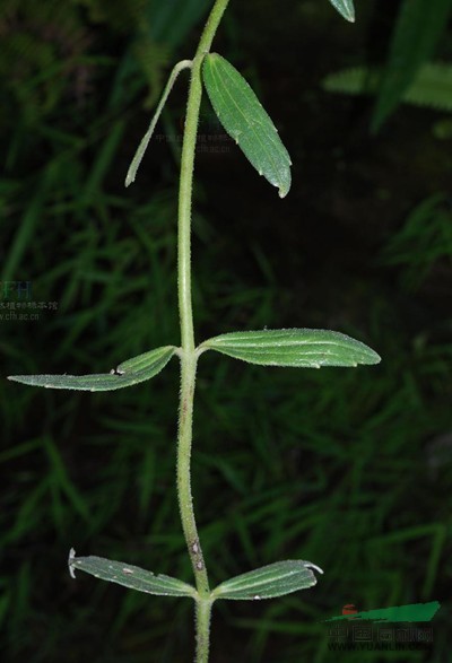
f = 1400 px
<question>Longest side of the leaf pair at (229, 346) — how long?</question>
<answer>About 8.2 centimetres</answer>
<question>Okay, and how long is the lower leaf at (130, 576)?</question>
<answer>About 3.0 centimetres</answer>
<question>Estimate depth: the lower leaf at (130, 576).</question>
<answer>About 31.7 centimetres</answer>
